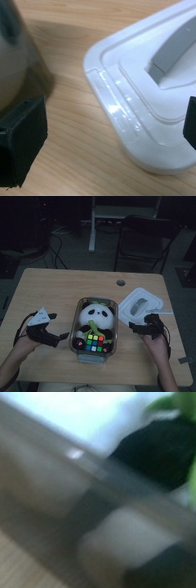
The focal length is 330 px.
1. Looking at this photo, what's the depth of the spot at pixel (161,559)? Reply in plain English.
By my estimate, the spot at pixel (161,559) is 6.1 inches from the camera.
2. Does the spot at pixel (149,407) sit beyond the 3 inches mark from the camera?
Yes.
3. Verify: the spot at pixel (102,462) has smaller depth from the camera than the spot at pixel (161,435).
Yes.
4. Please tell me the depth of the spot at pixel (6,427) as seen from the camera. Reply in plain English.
From the viewpoint of this photo, the spot at pixel (6,427) is 5.5 inches away.
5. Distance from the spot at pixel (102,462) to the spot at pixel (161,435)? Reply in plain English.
A straight line from the spot at pixel (161,435) to the spot at pixel (102,462) would be 1.7 inches long.
